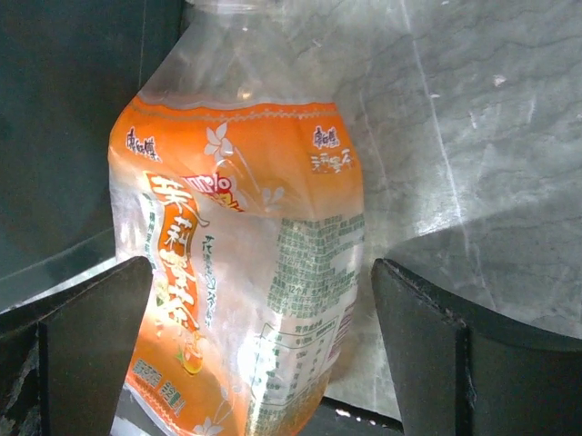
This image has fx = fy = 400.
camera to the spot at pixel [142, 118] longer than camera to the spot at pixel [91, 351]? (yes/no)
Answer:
yes
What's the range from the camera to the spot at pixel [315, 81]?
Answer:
about 14.8 centimeters
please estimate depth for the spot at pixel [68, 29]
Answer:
about 12.9 centimeters
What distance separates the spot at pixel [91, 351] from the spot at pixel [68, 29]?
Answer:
about 10.5 centimeters
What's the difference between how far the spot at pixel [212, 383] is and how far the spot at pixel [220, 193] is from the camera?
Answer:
about 2.8 centimeters
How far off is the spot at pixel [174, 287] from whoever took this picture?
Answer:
about 13.9 centimeters
